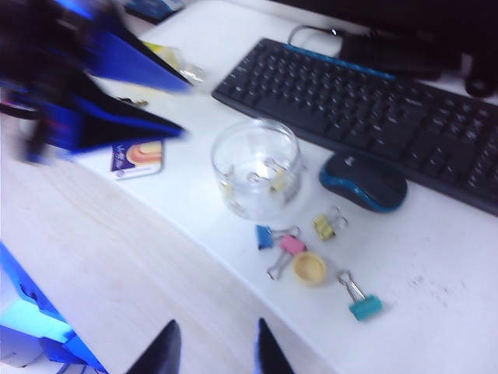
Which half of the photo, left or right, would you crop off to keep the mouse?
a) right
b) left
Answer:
b) left
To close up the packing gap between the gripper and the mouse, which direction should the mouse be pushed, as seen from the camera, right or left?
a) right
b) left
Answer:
b) left
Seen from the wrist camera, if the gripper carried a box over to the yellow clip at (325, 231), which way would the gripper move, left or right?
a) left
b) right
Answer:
b) right
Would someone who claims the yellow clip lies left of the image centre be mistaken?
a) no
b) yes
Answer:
b) yes
